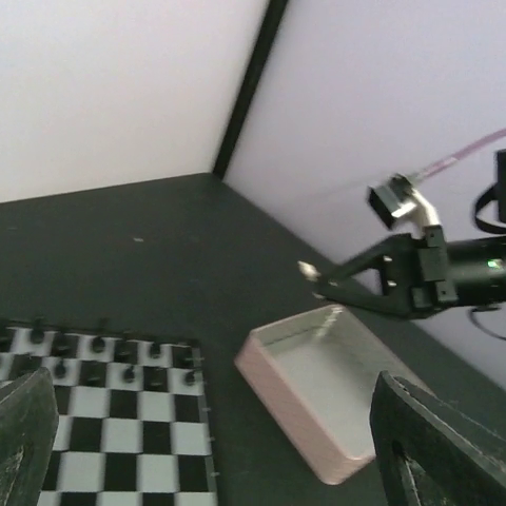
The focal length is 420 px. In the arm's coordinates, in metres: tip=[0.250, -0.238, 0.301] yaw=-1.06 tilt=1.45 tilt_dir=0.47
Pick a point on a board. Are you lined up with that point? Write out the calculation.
Board: at (134, 442)
Spot straight below the gripper: below the image
Gap right in the image ≈ 0.012 m
Gap up in the image ≈ 0.152 m
Image right, in the arm's axes = (cos(yaw), sin(yaw)) = (cos(-1.06), sin(-1.06)) = (0.489, -0.872)
Image up, in the arm's axes = (-sin(yaw), cos(yaw)) = (0.872, 0.489)
Move = gap right · image right + gap up · image up = 0.012 · (0.489, -0.872) + 0.152 · (0.872, 0.489) = (0.138, 0.064) m
New position = tip + move = (0.250, -0.238) + (0.138, 0.064) = (0.388, -0.174) m
Distance to move = √(0.138² + 0.064²) = 0.152 m
Lined up (within 0.02 m)? 0.152 ≥ 0.02, so no
